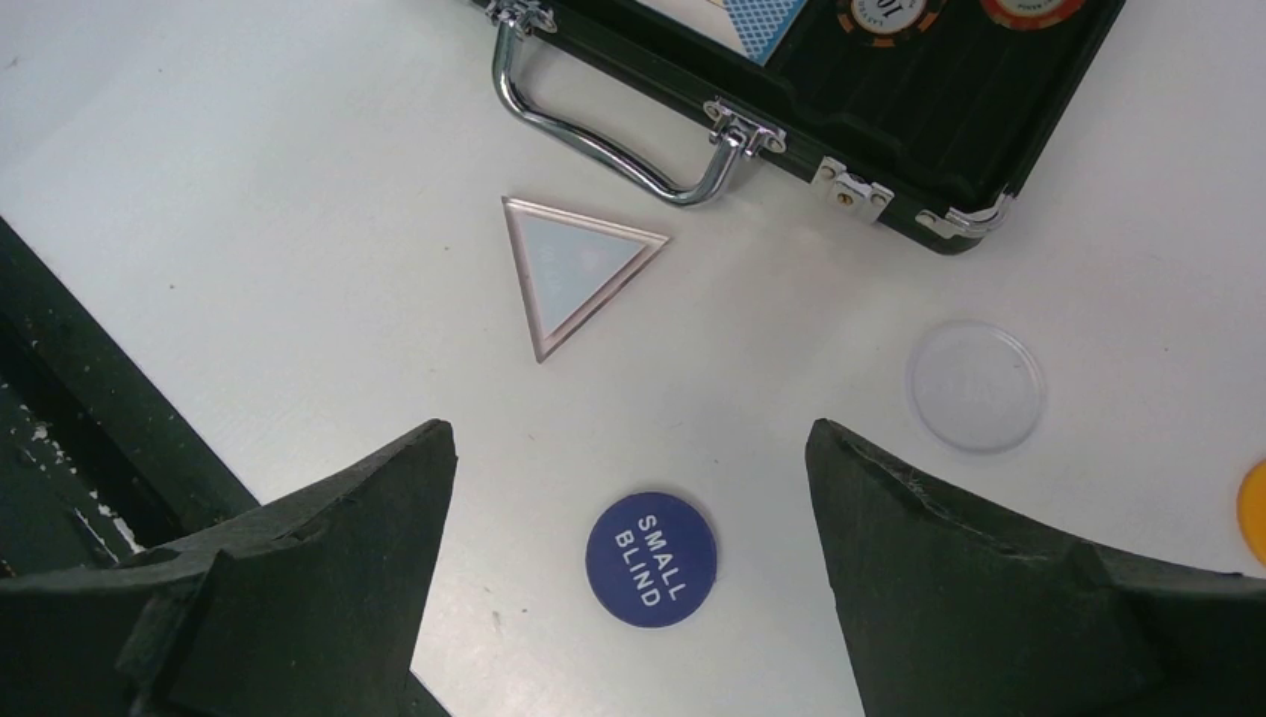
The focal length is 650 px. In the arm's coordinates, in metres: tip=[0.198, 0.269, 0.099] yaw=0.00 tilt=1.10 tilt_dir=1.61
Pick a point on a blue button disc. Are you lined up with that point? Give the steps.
Blue button disc: at (653, 544)
Spot straight below the gripper: (649, 455)
Error right in the picture ≈ 0.001 m
Error up in the picture ≈ -0.033 m
Picture right, in the arm's axes = (cos(yaw), sin(yaw)) = (cos(0.00), sin(0.00)) = (1.000, 0.000)
Picture up, in the arm's axes = (-sin(yaw), cos(yaw)) = (0.000, 1.000)
Move = error right * picture right + error up * picture up = 0.001 * (1.000, 0.000) + (-0.033) * (0.000, 1.000) = (0.001, -0.033) m
New position = tip + move = (0.198, 0.269) + (0.001, -0.033) = (0.199, 0.236) m
Length of the move = sqrt(0.001^2 + (-0.033)^2) = 0.033 m
Lined up (within 0.02 m)? 0.033 >= 0.02, so no
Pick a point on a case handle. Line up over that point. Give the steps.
Case handle: at (745, 135)
Spot straight below the gripper: (649, 455)
Error right in the picture ≈ 0.037 m
Error up in the picture ≈ 0.115 m
Picture right, in the arm's axes = (cos(yaw), sin(yaw)) = (cos(0.00), sin(0.00)) = (1.000, 0.000)
Picture up, in the arm's axes = (-sin(yaw), cos(yaw)) = (0.000, 1.000)
Move = error right * picture right + error up * picture up = 0.037 * (1.000, 0.000) + 0.115 * (0.000, 1.000) = (0.037, 0.115) m
New position = tip + move = (0.198, 0.269) + (0.037, 0.115) = (0.235, 0.384) m
Length of the move = sqrt(0.037^2 + 0.115^2) = 0.121 m
Already lined up (within 0.02 m)? 0.121 >= 0.02, so no
